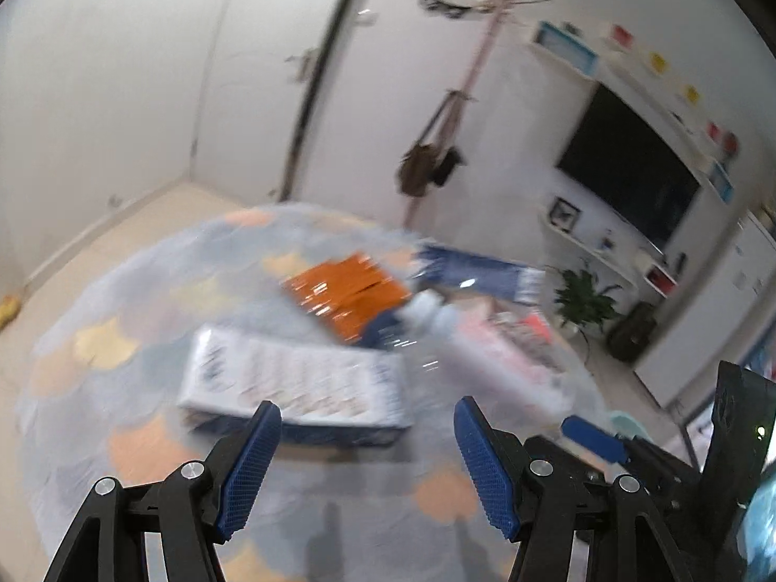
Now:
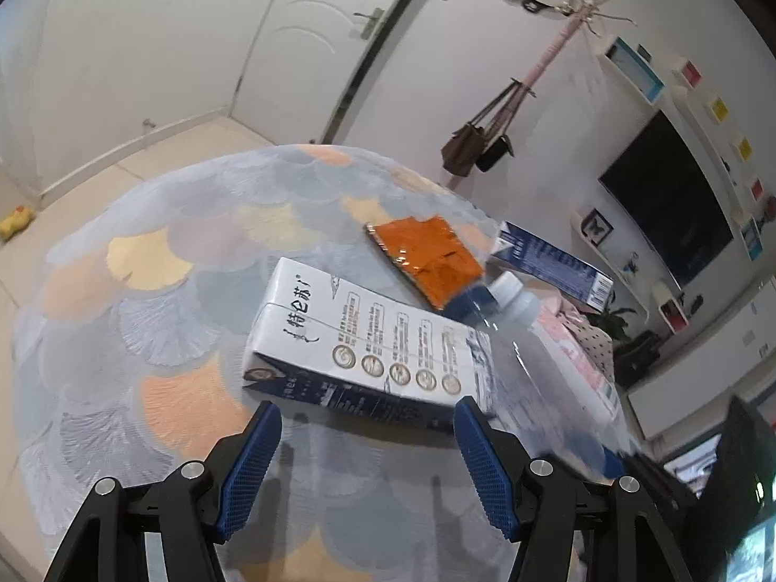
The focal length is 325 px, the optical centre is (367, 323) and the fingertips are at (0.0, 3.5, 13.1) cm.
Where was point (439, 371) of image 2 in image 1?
[340, 397]
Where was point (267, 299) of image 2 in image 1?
[191, 362]
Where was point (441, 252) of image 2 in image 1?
[361, 286]
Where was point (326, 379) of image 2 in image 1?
[243, 417]
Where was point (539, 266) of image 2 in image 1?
[462, 276]
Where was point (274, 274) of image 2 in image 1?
[195, 341]
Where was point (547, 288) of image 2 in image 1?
[475, 296]
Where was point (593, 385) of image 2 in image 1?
[535, 380]
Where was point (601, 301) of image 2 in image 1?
[536, 294]
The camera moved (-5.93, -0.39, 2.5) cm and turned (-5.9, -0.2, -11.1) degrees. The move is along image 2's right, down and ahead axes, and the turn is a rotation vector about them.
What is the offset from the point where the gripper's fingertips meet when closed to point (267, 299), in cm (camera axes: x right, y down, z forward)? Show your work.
Match in image 1: (191, 362)
Lens distortion: too large to triangulate
Depth ≈ 13.9 cm
Right of the camera = (x - centre x) × depth / focal length = (267 - 367) × 13.9 / 325 = -4.3 cm
Down from the camera = (y - centre y) × depth / focal length = (299 - 323) × 13.9 / 325 = -1.0 cm
Offset = (right, down, depth) - fingertips = (-4.3, -1.0, 13.9) - (0.0, 3.5, 13.1) = (-4.3, -4.5, 0.8) cm
Between the fingers? no
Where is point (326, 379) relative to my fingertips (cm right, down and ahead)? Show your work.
Match in image 1: (243, 417)
Lens distortion: too large to triangulate
Depth ≈ 13.3 cm
Right of the camera = (x - centre x) × depth / focal length = (326 - 367) × 13.3 / 325 = -1.7 cm
Down from the camera = (y - centre y) × depth / focal length = (379 - 323) × 13.3 / 325 = 2.3 cm
Offset = (right, down, depth) - fingertips = (-1.7, 2.3, 13.3) - (0.0, 3.5, 13.1) = (-1.7, -1.2, 0.2) cm
Between the fingers? maybe
